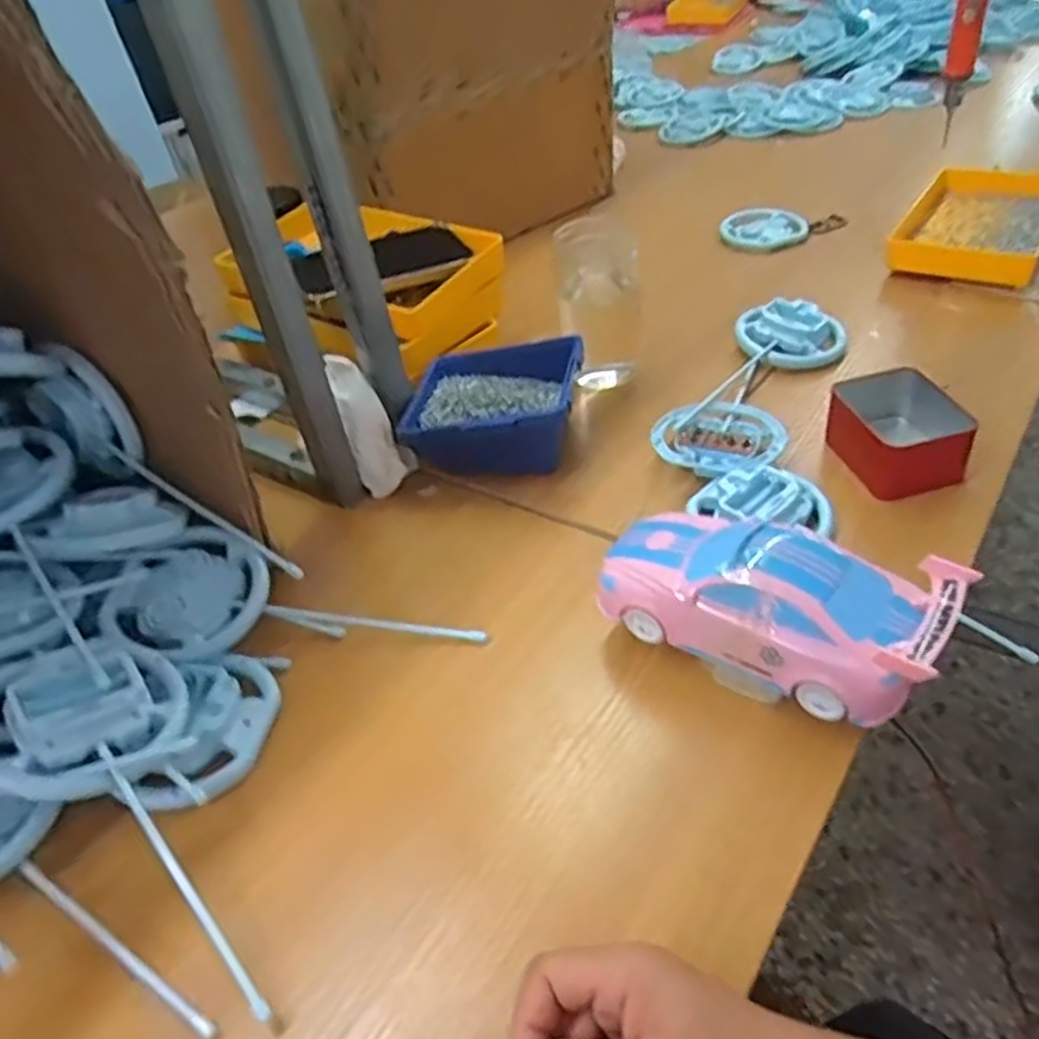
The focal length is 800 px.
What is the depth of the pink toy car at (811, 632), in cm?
46.7
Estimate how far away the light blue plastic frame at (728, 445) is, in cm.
63.2
